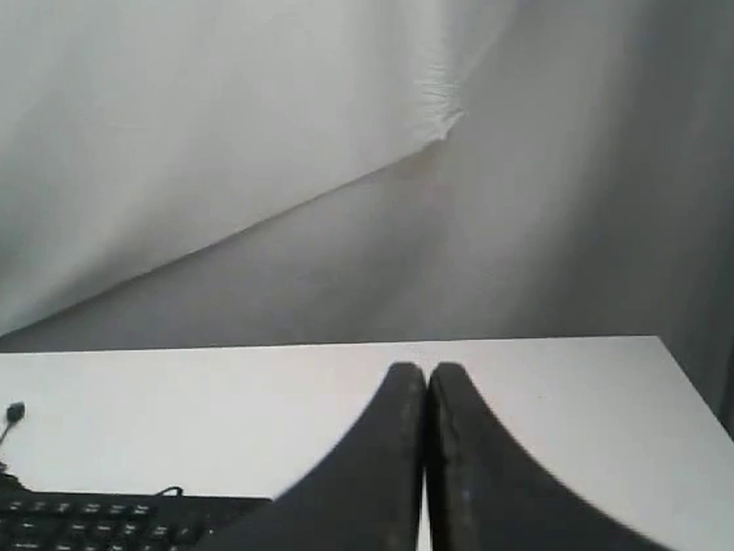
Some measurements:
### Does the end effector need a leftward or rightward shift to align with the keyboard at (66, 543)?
Relative to my fingers, the keyboard at (66, 543) is on my left.

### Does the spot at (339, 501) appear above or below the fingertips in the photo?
In the photo, the spot at (339, 501) is below the fingertips.

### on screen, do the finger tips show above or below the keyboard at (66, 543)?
In the picture, the finger tips are above the keyboard at (66, 543).

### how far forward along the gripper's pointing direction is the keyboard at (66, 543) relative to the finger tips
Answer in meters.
Measured along the approach axis, the fingertips are short of the keyboard at (66, 543) by 0.25 metres.

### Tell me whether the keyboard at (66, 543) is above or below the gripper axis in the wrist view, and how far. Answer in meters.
In the gripper's own frame, the keyboard at (66, 543)'s up/down displacement from the approach line is 0.26 metres down.

